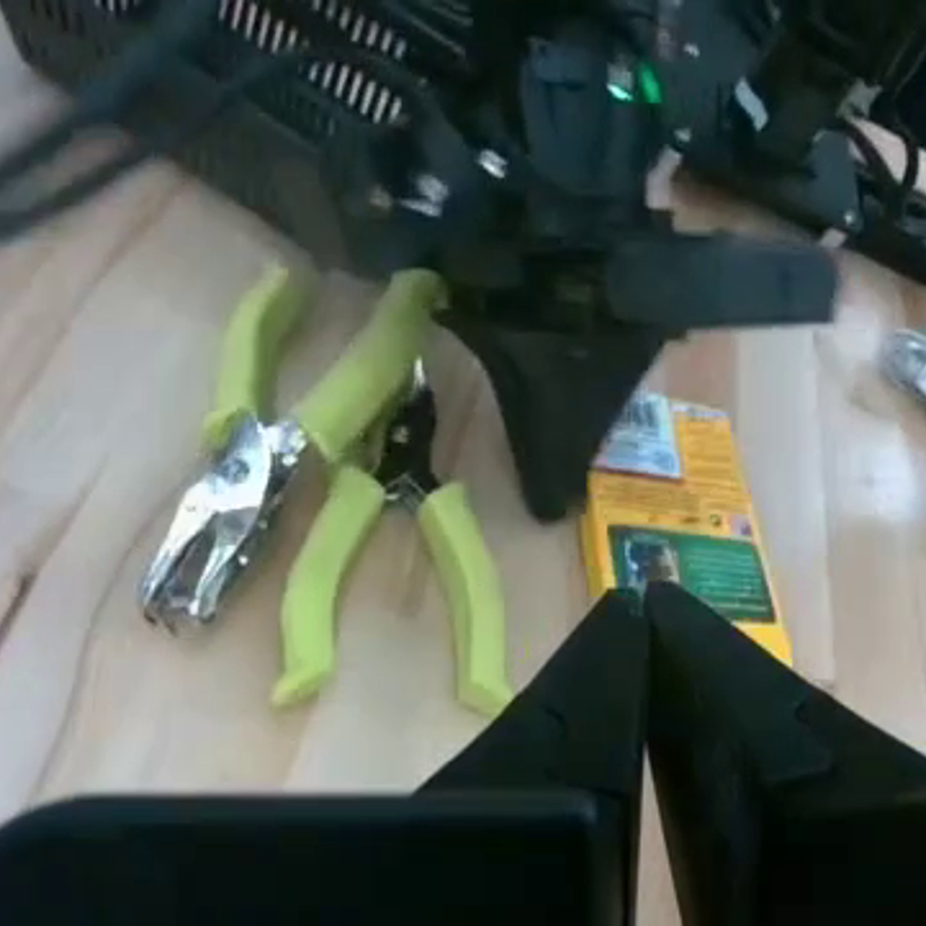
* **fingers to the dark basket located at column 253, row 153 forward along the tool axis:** 0.217 metres
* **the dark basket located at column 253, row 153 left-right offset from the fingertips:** left by 0.124 metres
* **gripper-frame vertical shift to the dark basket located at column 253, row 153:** up by 0.061 metres
